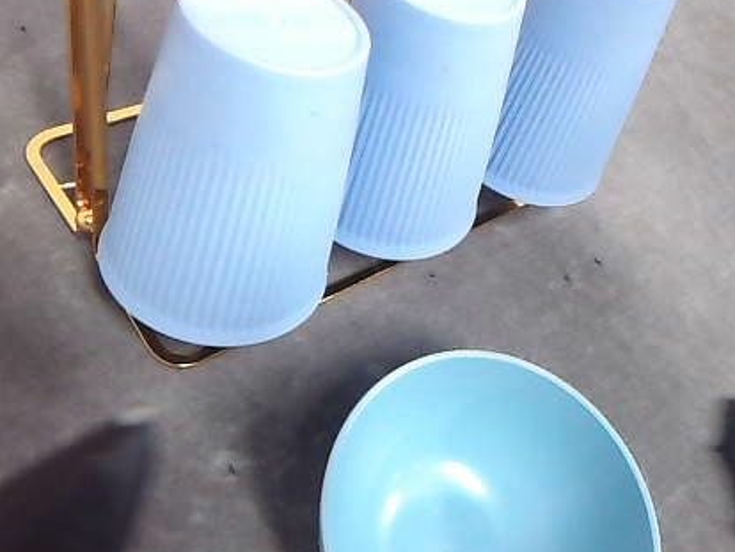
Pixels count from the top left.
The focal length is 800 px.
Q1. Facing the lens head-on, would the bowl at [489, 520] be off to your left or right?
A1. left

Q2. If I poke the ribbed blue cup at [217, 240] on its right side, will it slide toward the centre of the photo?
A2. no

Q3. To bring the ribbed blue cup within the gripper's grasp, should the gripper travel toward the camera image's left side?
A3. yes

